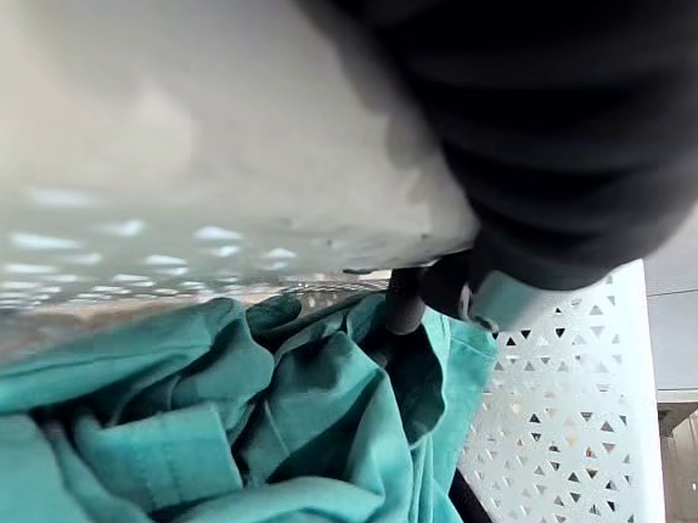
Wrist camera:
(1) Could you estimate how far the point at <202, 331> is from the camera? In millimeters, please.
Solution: 94 millimeters
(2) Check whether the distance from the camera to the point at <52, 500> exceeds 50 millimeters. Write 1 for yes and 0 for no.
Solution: 1
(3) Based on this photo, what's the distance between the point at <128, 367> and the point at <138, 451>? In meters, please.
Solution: 0.018 meters
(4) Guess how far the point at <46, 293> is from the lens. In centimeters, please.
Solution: 7.7 centimeters
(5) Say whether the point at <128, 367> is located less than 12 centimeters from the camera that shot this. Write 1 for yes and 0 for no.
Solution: 1
